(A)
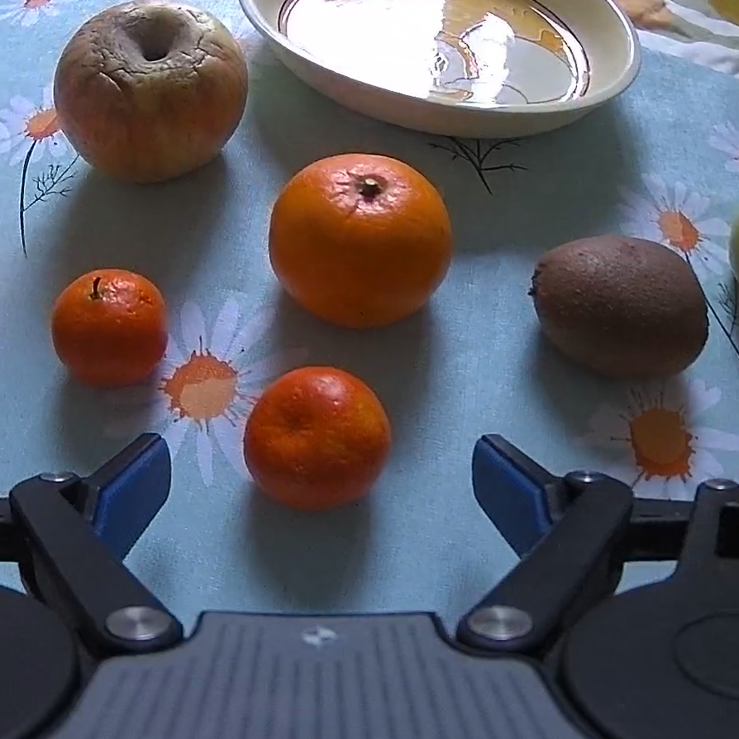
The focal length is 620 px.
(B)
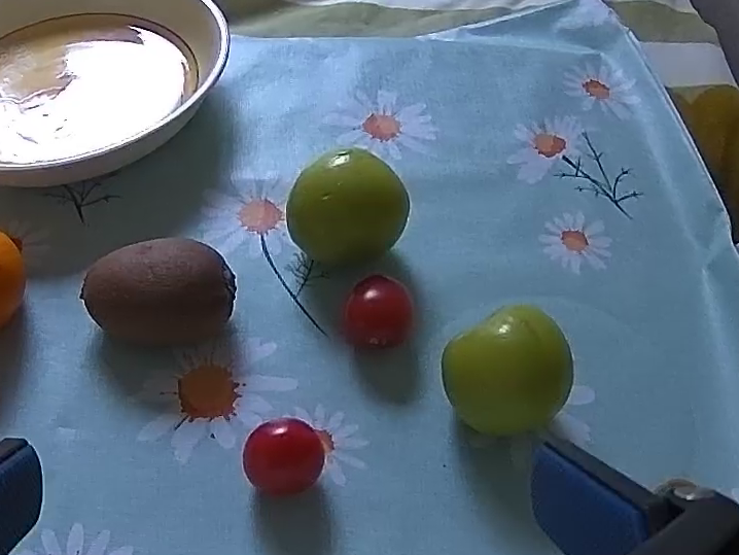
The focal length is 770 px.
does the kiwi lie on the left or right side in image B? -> left
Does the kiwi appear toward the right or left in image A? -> right
